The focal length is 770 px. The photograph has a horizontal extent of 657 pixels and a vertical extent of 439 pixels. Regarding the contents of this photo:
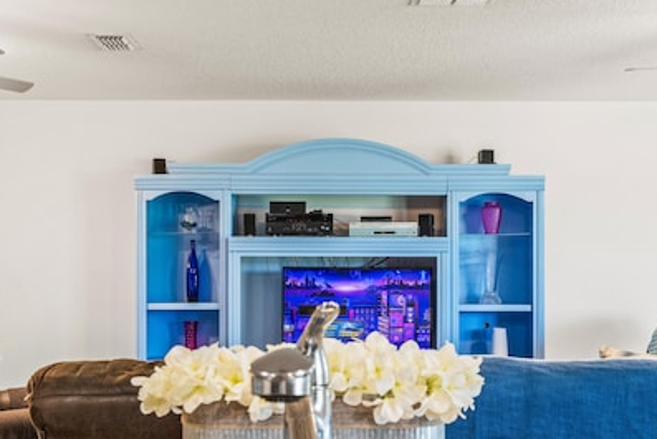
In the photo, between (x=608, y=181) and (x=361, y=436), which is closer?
(x=361, y=436)

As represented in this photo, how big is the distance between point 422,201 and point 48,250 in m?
2.56

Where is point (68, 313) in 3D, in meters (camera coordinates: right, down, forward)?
(-1.76, 0.64, 5.16)

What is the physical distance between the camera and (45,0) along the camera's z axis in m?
3.34

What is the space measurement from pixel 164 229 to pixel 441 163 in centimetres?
192

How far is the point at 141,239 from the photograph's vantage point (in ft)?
15.8

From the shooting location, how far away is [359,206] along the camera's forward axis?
5.24 m

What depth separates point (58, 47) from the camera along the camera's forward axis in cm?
402

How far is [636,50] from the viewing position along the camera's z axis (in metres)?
4.11

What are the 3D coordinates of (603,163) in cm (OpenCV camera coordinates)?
(188, -38, 529)

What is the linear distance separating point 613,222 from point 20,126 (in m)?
4.09

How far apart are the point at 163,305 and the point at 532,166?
8.66ft

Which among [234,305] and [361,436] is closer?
[361,436]

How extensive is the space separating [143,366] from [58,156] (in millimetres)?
3714

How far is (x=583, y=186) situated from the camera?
5.27 meters

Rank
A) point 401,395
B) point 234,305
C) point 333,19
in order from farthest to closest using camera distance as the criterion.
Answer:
point 234,305
point 333,19
point 401,395

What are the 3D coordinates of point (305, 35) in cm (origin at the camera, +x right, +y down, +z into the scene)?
(-11, -90, 383)

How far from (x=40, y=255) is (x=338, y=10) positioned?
9.46 ft

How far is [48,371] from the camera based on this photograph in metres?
1.83

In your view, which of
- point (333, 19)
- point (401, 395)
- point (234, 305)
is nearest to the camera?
point (401, 395)

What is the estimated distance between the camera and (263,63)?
4.34m

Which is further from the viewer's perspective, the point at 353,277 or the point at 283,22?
the point at 353,277

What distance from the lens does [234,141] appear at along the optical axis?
17.3ft
